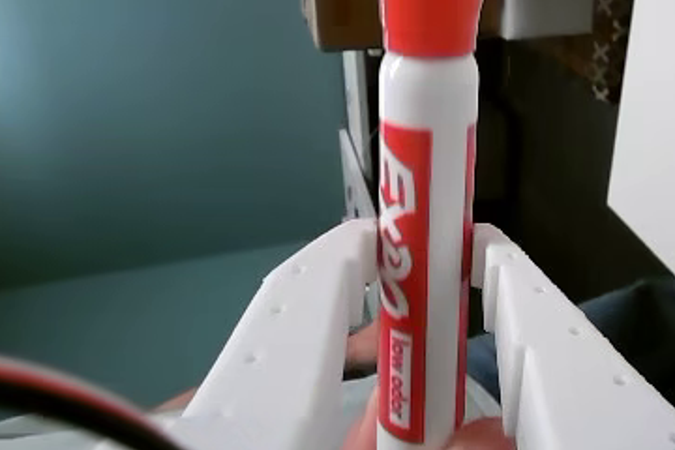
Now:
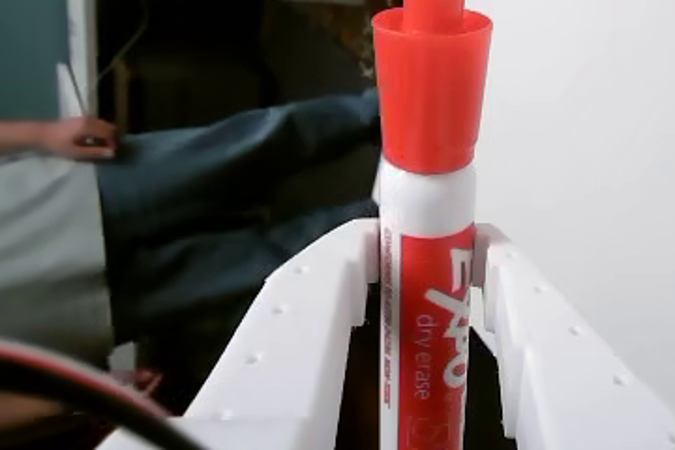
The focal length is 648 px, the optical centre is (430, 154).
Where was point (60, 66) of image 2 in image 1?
[341, 131]
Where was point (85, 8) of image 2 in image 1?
[357, 77]
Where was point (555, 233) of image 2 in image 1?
out of view
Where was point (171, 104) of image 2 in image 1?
hidden
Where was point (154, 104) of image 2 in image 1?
hidden
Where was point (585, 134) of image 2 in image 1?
out of view
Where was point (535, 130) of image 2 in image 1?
out of view
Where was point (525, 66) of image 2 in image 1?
out of view
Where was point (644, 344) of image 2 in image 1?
out of view
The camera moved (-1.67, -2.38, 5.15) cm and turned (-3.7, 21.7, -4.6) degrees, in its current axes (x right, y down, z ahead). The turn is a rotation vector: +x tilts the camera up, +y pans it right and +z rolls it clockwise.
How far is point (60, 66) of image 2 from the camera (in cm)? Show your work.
In image 1: (341, 131)
Lens distortion: small
Corrected for the turn = (341, 131) rotated by (3.7, -21.7, 4.6) degrees = (66, 63)
Disparity in x = 66 - 60 = 6 px, too small to triangulate
Estimated depth ≈ 229.4 cm
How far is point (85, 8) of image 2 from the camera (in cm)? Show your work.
In image 1: (357, 77)
Lens distortion: small
Corrected for the turn = (357, 77) rotated by (3.7, -21.7, 4.6) degrees = (91, 4)
Disparity in x = 91 - 85 = 6 px, too small to triangulate
Estimated depth ≈ 197.2 cm
